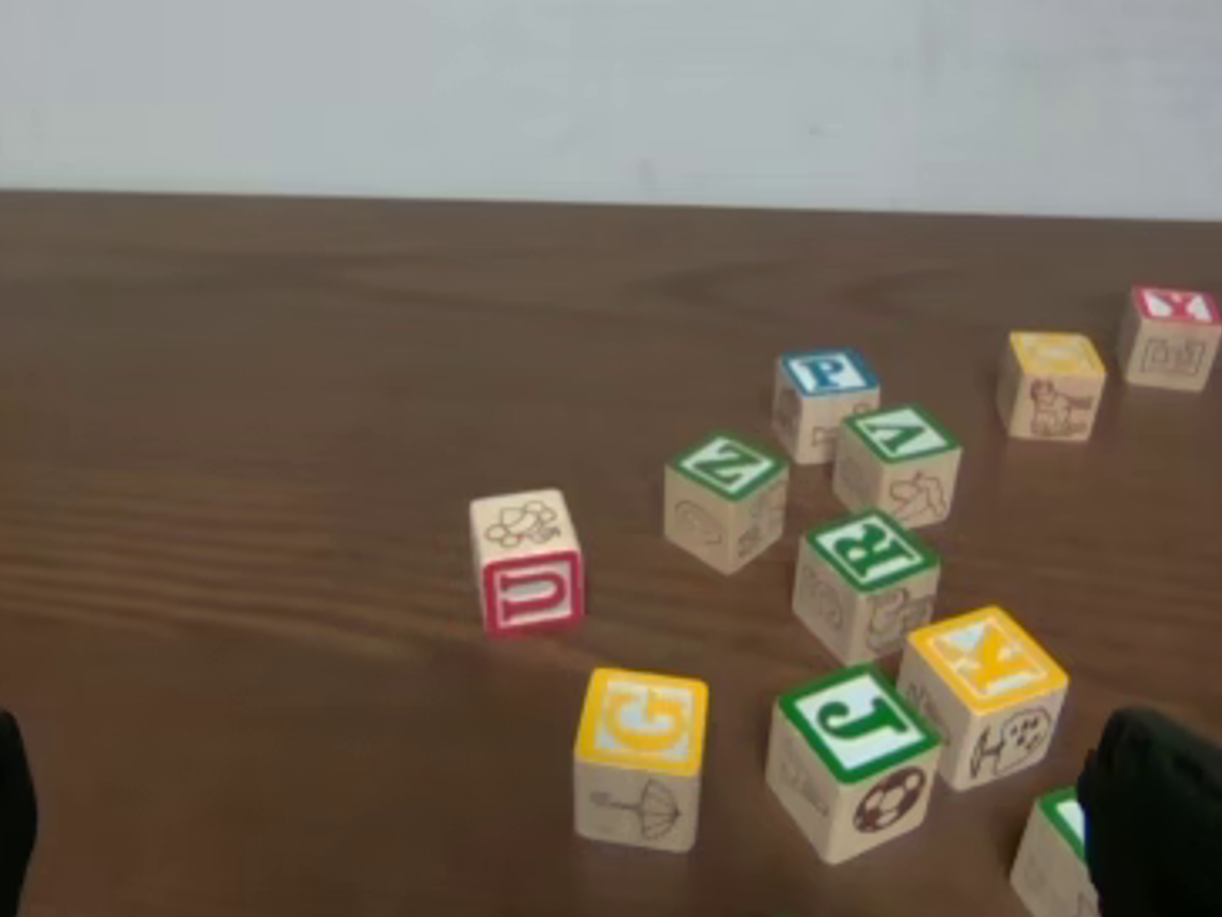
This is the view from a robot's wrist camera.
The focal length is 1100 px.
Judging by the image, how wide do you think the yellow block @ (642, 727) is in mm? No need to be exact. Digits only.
28
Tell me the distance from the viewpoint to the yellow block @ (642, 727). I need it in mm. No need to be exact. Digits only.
264
